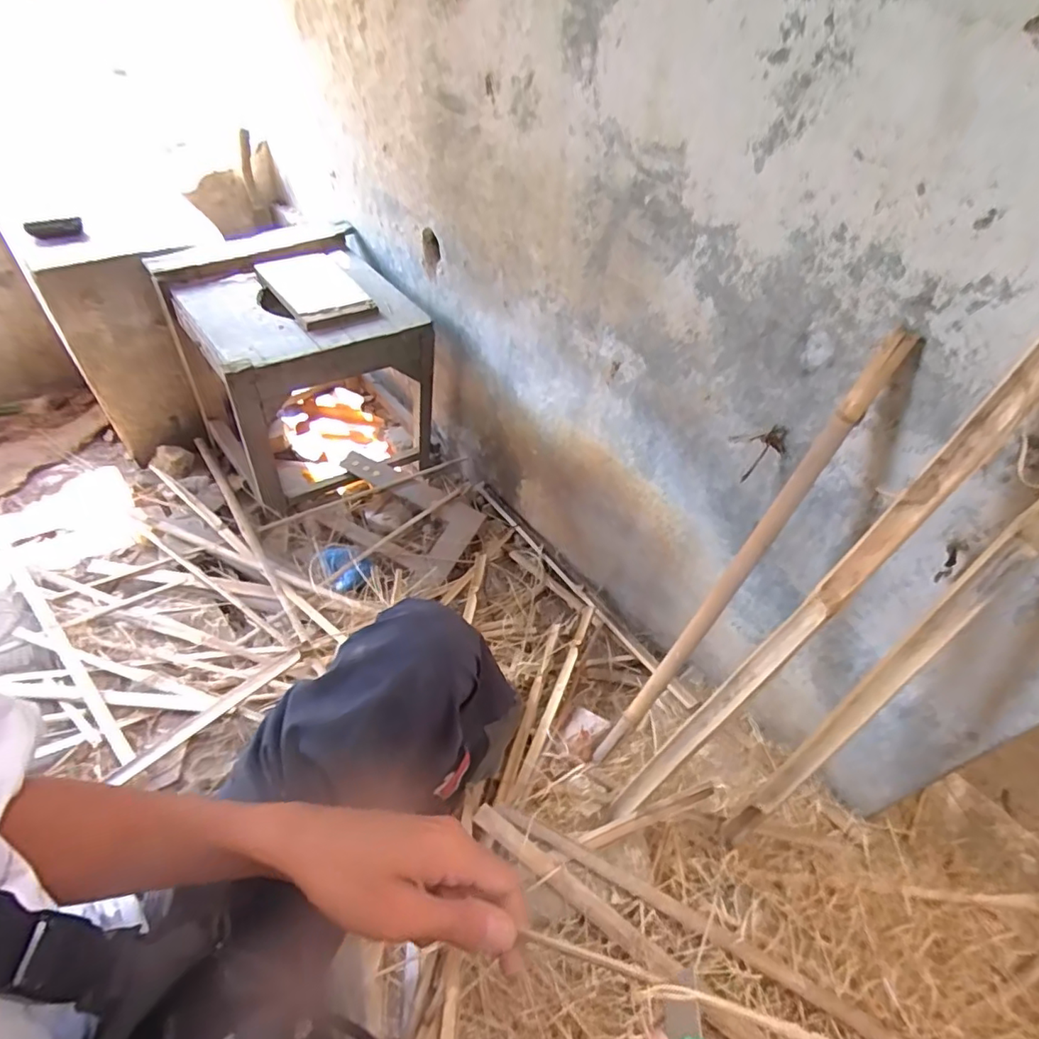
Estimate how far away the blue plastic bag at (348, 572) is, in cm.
119.0
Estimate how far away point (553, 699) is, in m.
1.014
